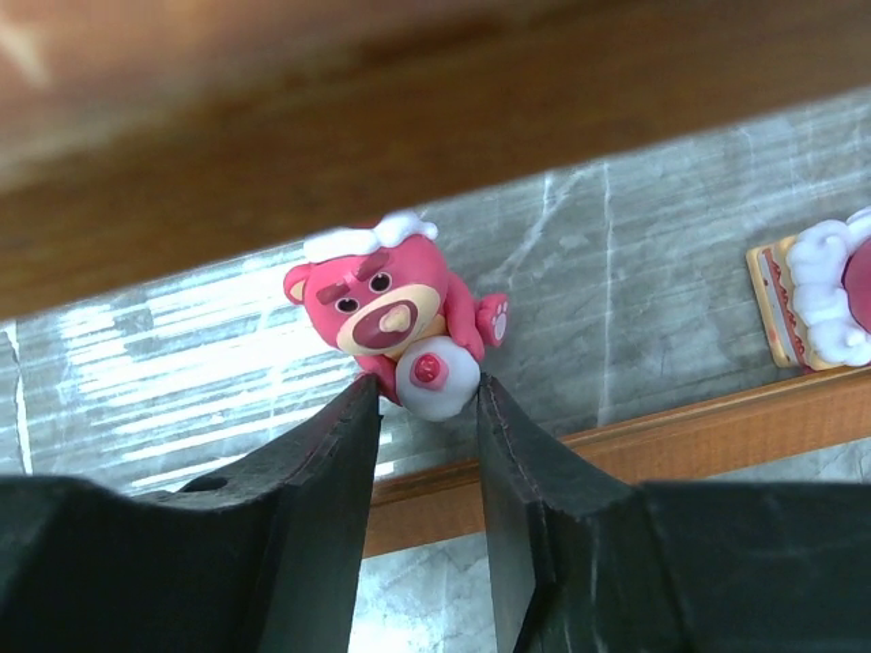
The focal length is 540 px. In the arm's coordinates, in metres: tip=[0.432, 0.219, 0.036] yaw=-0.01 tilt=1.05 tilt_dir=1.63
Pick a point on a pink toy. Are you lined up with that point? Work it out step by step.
Pink toy: at (383, 298)
Going straight down, the gripper lands at: (427, 390)
Gap right in the image ~ -0.005 m
Gap up in the image ~ 0.020 m
Image right, in the arm's axes = (cos(yaw), sin(yaw)) = (cos(-0.01), sin(-0.01)) = (1.000, -0.010)
Image up, in the arm's axes = (-sin(yaw), cos(yaw)) = (0.010, 1.000)
Move = gap right * image right + gap up * image up = -0.005 * (1.000, -0.010) + 0.020 * (0.010, 1.000) = (-0.005, 0.020) m
Goal = tip + move = (0.432, 0.219) + (-0.005, 0.020) = (0.427, 0.239) m
Length of the move = sqrt((-0.005)**2 + 0.020**2) = 0.021 m
Lined up (within 0.02 m)? 0.021 >= 0.02, so no
